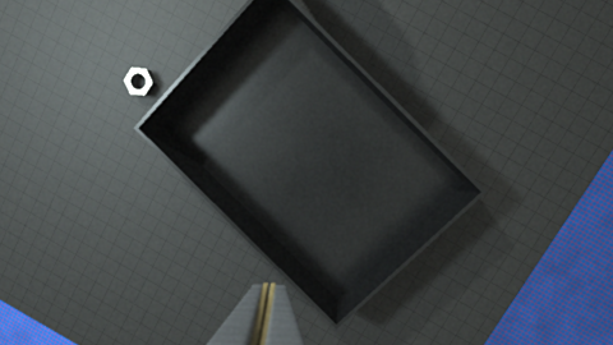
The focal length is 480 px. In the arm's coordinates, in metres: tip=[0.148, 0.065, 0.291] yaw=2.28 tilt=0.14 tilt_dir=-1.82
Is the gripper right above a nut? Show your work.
Nut: pixel (133, 78)
Going straight down, the gripper lands at: (324, 172)
Gap right in the picture ≈ -0.199 m
Gap up in the picture ≈ 0.093 m
Picture right, in the arm's axes = (cos(yaw), sin(yaw)) = (cos(2.28), sin(2.28)) = (-0.651, 0.759)
Picture up, in the arm's axes = (-sin(yaw), cos(yaw)) = (-0.759, -0.651)
Move = gap right · picture right + gap up · picture up = -0.199 · (-0.651, 0.759) + 0.093 · (-0.759, -0.651) = (0.059, -0.212) m
Target = tip + move = (0.148, 0.065) + (0.059, -0.212) = (0.207, -0.147) m
Length of the move = √(0.059² + (-0.212)²) = 0.220 m
Lined up (within 0.02 m)? 0.220 ≥ 0.02, so no
